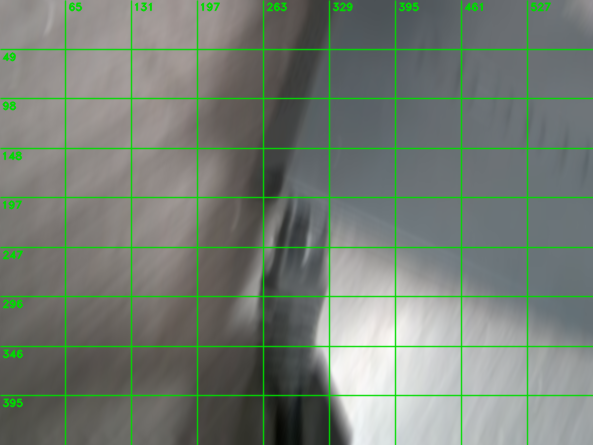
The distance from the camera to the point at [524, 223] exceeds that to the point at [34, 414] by 3.8 cm.
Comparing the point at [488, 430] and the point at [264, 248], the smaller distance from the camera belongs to the point at [264, 248].
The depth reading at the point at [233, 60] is 10.4 cm.
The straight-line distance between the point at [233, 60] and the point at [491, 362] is 12.7 cm.
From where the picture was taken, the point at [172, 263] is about 9.6 cm away.
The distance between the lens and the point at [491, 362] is 14.3 cm.
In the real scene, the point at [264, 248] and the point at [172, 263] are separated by 2.4 cm, point to point.
